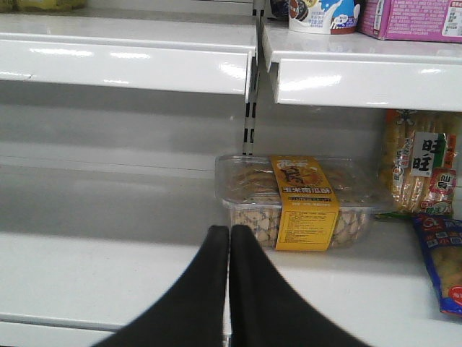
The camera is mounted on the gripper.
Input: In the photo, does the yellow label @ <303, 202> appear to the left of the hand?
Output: No
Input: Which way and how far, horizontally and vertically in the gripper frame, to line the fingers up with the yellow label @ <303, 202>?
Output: Right 97 mm, down 142 mm
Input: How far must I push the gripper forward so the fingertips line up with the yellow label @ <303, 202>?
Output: 303 mm
